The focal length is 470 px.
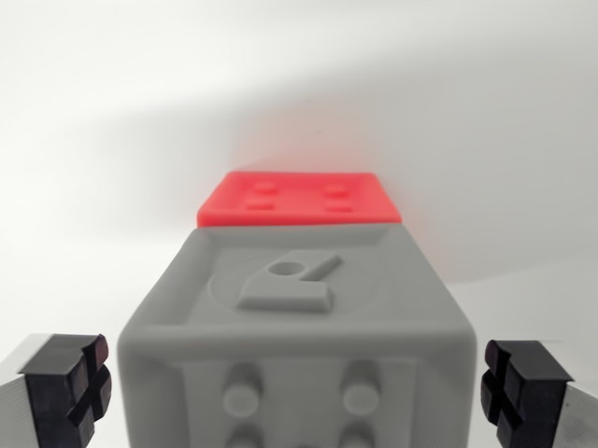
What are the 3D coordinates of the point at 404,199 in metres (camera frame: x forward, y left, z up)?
(0.175, -0.036, 0.010)

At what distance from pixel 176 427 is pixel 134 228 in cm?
11.2

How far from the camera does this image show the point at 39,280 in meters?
0.18

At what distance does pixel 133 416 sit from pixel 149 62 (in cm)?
12.4

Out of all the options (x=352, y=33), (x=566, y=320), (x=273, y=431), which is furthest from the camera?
(x=566, y=320)

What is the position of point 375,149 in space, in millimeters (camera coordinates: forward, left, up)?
(170, -25, 27)

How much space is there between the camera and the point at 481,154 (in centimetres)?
17.0

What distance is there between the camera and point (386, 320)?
0.260ft

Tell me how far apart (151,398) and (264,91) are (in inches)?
4.54

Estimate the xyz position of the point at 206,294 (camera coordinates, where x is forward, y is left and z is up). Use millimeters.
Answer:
(90, 19, -13)

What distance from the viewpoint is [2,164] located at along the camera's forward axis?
0.17 meters

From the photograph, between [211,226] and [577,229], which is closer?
[211,226]

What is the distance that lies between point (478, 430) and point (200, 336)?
0.566ft

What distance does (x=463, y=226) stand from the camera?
6.99 inches

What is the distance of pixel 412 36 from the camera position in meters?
0.16

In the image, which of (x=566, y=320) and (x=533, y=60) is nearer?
(x=533, y=60)

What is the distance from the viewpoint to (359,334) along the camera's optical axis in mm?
76

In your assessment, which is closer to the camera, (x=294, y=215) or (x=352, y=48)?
(x=294, y=215)

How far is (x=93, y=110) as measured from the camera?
166mm

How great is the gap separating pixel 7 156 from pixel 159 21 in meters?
0.07

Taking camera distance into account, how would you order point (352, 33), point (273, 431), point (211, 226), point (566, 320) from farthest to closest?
point (566, 320), point (352, 33), point (211, 226), point (273, 431)

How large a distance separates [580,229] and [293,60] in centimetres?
12.2

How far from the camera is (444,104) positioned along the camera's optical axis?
0.17 m
